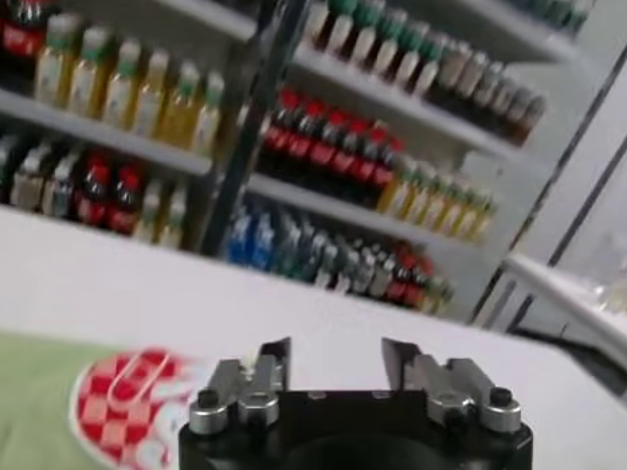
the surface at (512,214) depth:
151.1 cm.
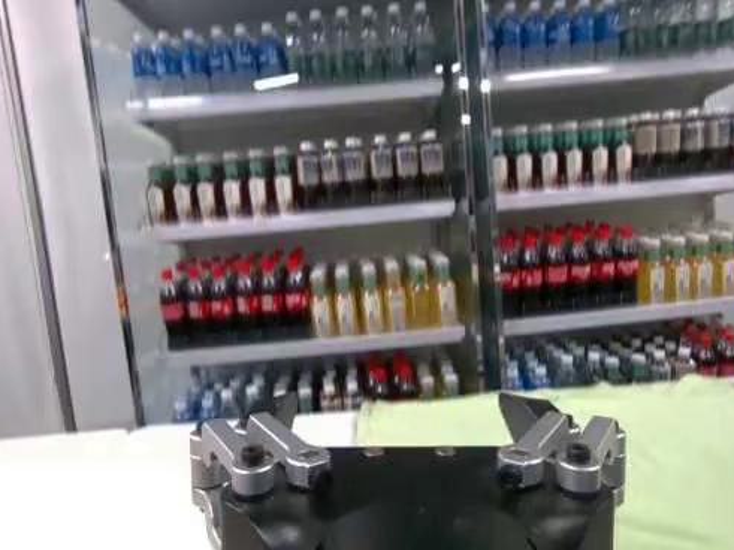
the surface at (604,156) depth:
118.3 cm.
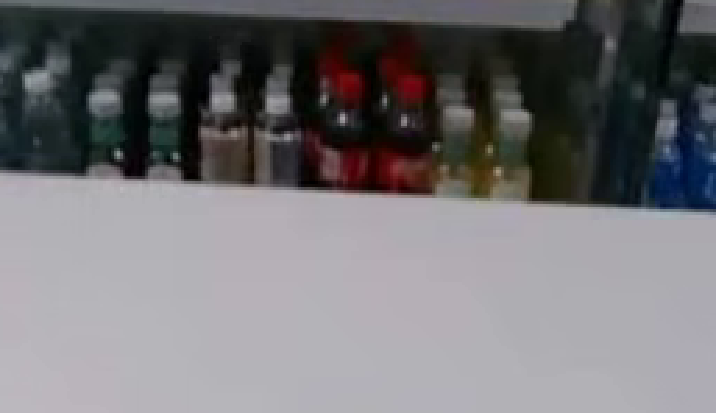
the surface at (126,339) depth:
30.6 cm.
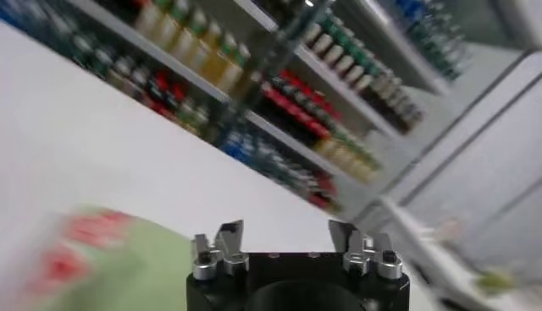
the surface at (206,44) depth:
112.6 cm.
